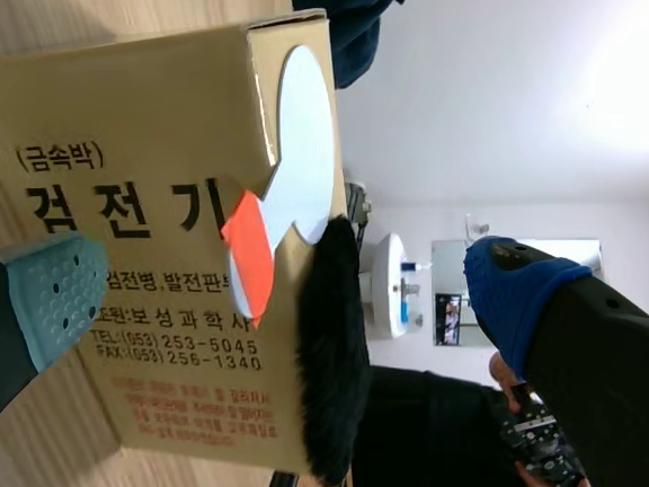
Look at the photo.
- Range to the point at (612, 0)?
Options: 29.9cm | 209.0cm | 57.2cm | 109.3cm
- 109.3cm
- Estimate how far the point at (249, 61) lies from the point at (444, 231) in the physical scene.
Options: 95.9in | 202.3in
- 95.9in
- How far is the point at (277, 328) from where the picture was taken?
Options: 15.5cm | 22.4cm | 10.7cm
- 15.5cm
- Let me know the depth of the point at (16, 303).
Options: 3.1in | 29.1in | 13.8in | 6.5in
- 3.1in
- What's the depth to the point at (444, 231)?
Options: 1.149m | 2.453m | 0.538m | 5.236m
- 2.453m
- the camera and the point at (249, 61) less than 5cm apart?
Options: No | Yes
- No
